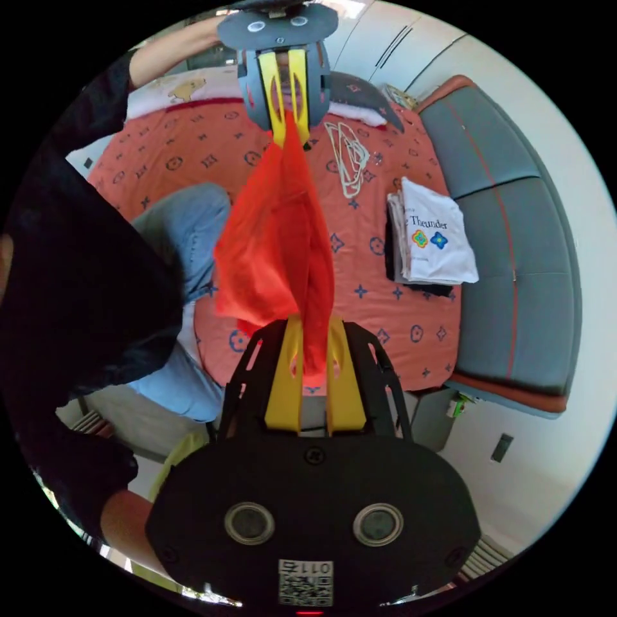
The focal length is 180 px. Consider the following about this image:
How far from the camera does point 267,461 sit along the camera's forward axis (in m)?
0.042

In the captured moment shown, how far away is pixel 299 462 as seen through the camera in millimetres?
42

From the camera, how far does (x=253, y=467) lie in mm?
40

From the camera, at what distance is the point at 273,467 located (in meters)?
0.041

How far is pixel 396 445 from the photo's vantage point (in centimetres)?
4.4

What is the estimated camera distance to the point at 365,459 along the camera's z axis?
0.042 meters

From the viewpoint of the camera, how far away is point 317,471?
0.130ft

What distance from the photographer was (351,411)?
62 mm

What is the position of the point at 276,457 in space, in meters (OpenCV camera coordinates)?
(-0.009, 0.042, 0.043)

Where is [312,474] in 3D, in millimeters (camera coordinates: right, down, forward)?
(2, 45, 39)

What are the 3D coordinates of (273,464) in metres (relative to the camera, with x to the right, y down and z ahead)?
(-0.009, 0.043, 0.041)

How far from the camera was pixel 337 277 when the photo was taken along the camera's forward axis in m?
0.689
